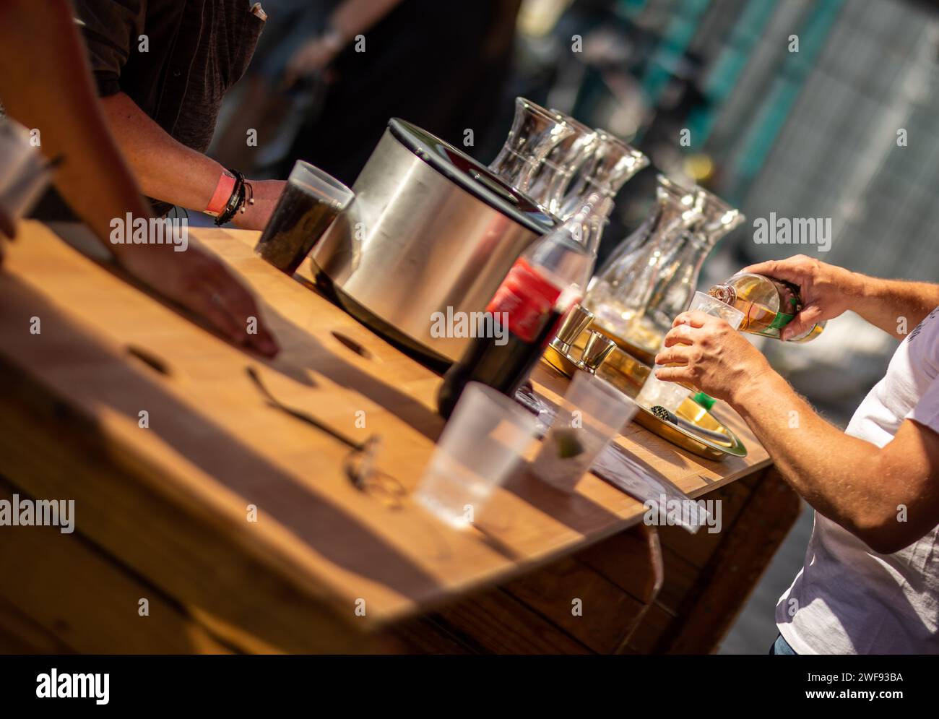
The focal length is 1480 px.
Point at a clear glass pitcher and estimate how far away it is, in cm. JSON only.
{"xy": [641, 259], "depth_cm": 196.0}
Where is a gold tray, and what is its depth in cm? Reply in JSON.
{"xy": [687, 411], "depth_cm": 175.0}
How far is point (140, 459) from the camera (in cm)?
96.1
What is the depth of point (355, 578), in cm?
95.7
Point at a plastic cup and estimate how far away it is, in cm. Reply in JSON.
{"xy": [474, 455], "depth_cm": 110.2}
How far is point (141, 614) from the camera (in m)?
1.015
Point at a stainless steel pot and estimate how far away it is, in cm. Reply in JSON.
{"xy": [422, 240], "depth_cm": 136.7}
